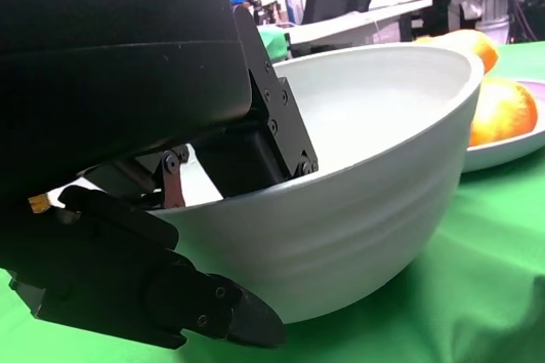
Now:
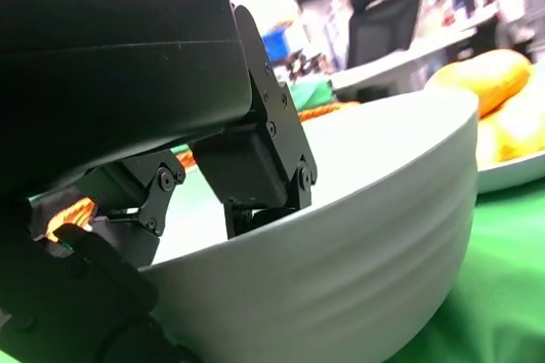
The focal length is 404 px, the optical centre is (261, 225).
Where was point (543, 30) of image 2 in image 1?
[491, 9]
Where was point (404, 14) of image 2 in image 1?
out of view
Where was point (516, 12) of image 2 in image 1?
out of view
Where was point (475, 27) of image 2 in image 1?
out of view
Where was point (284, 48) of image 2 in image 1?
out of view
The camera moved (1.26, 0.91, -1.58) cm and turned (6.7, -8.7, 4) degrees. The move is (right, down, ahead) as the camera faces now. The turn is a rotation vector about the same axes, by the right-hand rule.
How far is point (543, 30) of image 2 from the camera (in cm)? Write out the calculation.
In image 1: (491, 9)
Lens distortion: too large to triangulate
Depth ≈ 224.3 cm
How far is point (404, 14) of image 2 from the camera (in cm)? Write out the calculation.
In image 1: out of view, so can't triangulate
Depth ≈ 181.6 cm
